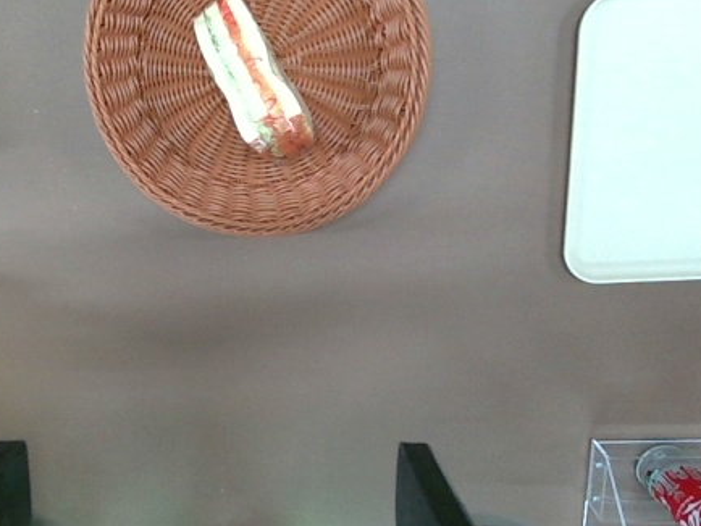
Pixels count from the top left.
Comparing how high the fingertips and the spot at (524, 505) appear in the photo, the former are higher.
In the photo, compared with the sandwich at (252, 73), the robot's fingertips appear lower.
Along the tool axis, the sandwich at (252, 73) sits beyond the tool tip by 35 cm.
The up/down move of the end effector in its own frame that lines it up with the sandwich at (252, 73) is 13 cm up.
